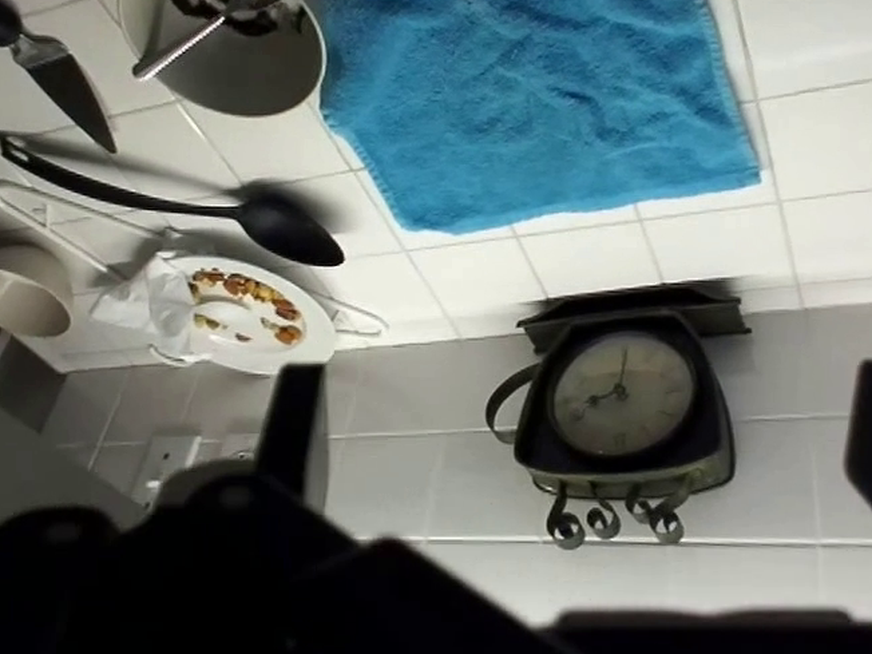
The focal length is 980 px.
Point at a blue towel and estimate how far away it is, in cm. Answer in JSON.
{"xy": [526, 92], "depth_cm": 73.8}
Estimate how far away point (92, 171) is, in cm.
92.7
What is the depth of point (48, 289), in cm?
102.0
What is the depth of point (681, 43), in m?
0.678
